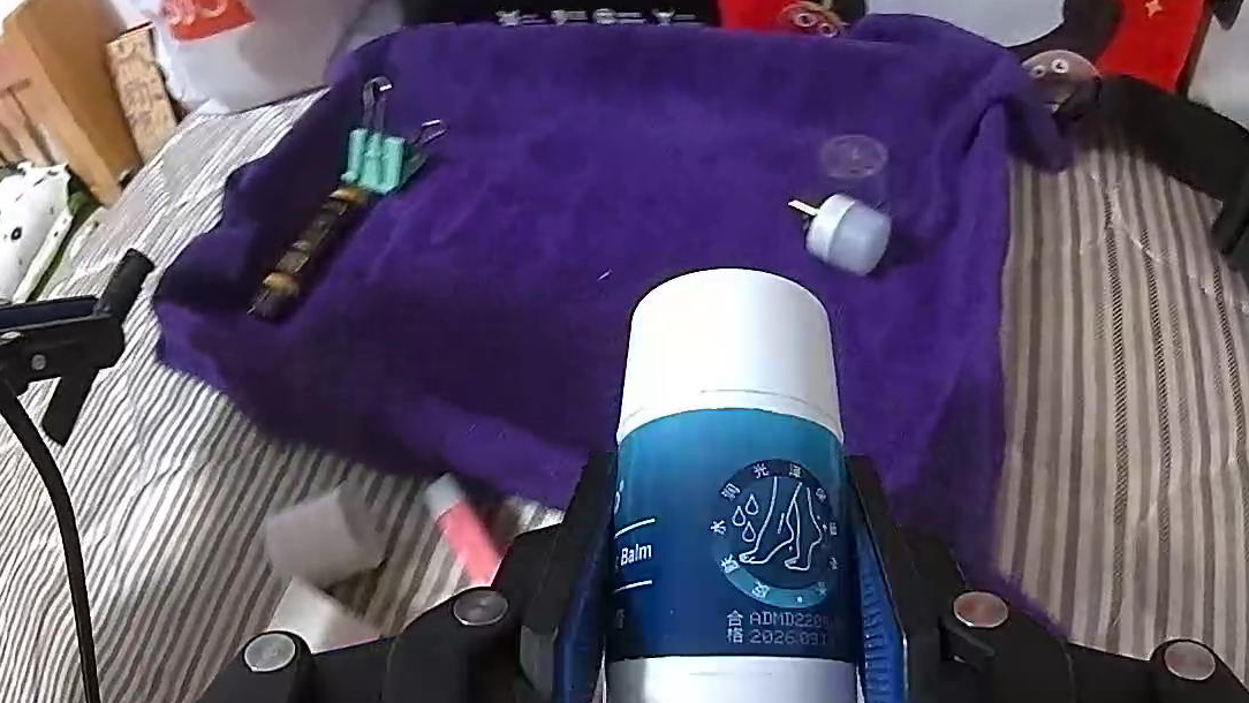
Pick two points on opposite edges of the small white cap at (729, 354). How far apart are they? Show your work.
Physical size: about 3.3 cm
Endpoints: (628, 354), (832, 356)
Apparent size = sqrt((832 - 628)^2 + (356 - 354)^2) = 204 px
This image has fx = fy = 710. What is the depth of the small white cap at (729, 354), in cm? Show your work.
Distance from the camera = focal length * physical size / apparent size = 710 * 3.3 / 204 = 11.5 cm
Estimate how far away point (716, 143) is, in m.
0.301
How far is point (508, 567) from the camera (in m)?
0.085
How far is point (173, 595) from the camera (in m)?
0.193
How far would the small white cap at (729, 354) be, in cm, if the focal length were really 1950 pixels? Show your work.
Distance from the camera = focal length * physical size / apparent size = 1950 * 3.3 / 204 = 31.5 cm
